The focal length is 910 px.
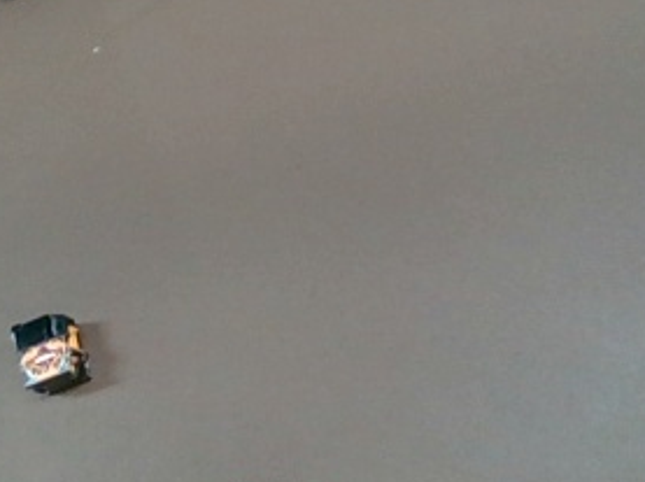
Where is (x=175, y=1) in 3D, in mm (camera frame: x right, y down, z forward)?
(-105, -170, 634)

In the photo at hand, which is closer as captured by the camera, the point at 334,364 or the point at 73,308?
the point at 334,364

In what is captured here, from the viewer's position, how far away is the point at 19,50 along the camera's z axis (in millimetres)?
662

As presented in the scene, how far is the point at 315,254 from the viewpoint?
545 mm

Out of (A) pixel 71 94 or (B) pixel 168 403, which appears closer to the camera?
(B) pixel 168 403

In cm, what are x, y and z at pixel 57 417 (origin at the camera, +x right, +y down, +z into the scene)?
(-16.8, 11.2, 55.6)

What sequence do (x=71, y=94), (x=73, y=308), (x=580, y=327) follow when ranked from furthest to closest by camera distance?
(x=71, y=94) > (x=73, y=308) > (x=580, y=327)

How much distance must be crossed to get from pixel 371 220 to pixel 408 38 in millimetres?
121

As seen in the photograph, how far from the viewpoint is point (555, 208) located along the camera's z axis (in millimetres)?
515

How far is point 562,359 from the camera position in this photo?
48.8 centimetres

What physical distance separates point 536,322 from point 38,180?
1.140 ft

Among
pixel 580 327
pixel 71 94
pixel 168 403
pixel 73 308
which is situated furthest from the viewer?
pixel 71 94

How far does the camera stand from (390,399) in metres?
0.505

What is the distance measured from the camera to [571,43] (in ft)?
1.785

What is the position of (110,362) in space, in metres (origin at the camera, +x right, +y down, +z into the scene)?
(-0.134, 0.076, 0.559)

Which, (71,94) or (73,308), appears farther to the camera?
(71,94)

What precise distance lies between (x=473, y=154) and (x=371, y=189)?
0.206 feet

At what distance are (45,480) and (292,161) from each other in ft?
0.824

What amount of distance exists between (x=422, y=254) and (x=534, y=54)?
0.452ft

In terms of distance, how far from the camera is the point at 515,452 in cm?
47.9

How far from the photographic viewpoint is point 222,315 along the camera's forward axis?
21.59 inches

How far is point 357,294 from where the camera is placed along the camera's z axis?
20.85 inches

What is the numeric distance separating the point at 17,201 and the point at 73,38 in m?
0.129
